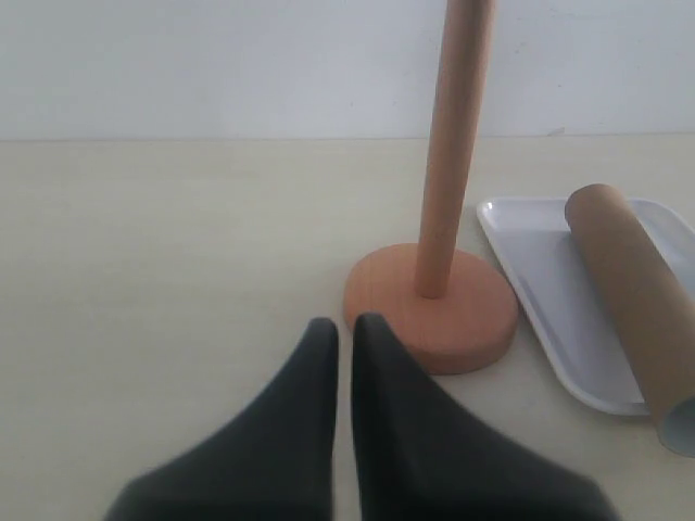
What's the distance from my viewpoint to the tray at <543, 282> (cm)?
Approximately 43.8 cm.

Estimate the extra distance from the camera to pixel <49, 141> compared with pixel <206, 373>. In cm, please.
Approximately 29.6 cm.

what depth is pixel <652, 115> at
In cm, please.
Approximately 70.1 cm.

